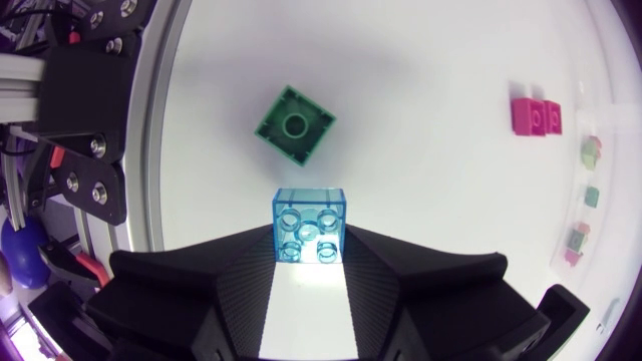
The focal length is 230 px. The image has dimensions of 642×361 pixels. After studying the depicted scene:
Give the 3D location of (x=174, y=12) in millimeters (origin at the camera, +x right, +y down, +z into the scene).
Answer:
(-98, -111, 111)

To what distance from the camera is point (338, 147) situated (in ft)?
0.463

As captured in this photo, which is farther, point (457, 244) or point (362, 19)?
point (457, 244)

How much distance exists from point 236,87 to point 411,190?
0.135 meters

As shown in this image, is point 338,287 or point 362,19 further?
point 338,287

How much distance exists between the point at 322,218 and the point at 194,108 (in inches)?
4.43

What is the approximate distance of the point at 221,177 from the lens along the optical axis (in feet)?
0.469

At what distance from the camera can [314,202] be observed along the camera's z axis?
3.68 inches

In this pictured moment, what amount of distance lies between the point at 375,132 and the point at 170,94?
145 mm

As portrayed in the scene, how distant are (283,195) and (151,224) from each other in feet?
0.374

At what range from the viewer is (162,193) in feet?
0.473

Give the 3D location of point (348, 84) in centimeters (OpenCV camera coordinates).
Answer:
(2.3, -5.3, 13.6)

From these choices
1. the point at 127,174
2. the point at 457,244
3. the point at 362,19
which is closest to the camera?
the point at 127,174

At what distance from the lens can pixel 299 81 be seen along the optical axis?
13.5 cm

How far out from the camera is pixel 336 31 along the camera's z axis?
0.130 m

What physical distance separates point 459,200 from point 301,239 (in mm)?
128

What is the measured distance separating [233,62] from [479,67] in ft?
0.613

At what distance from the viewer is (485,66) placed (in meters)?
0.133

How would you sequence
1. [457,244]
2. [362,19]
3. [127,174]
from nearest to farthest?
[127,174] < [362,19] < [457,244]

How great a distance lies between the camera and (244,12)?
127mm

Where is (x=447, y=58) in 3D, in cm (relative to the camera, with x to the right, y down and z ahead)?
(10.0, -8.2, 13.3)

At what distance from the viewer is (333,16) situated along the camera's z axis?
12.9 cm

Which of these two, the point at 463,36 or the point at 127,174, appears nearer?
the point at 127,174
